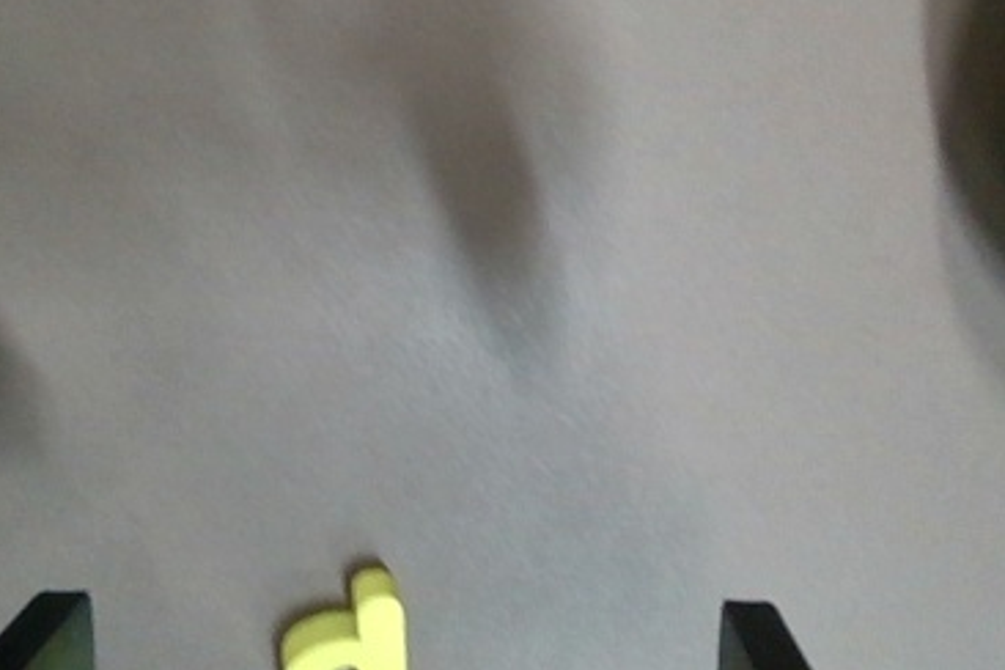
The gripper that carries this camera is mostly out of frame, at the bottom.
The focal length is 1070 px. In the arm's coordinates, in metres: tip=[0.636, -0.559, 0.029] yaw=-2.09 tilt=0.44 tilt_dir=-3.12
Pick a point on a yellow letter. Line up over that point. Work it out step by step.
Yellow letter: at (361, 635)
Going straight down, the gripper lands at: (371, 501)
Gap right in the picture ≈ -0.005 m
Gap up in the picture ≈ -0.025 m
Picture right, in the arm's axes = (cos(yaw), sin(yaw)) = (cos(-2.09), sin(-2.09)) = (-0.496, -0.868)
Picture up, in the arm's axes = (-sin(yaw), cos(yaw)) = (0.868, -0.496)
Move = gap right × picture right + gap up × picture up = -0.005 × (-0.496, -0.868) + (-0.025) × (0.868, -0.496) = (-0.019, 0.017) m
New position = tip + move = (0.636, -0.559) + (-0.019, 0.017) = (0.617, -0.542) m
Distance to move = √((-0.019)² + 0.017²) = 0.025 m
Lined up before the move (within 0.02 m)? 0.025 ≥ 0.02, so no
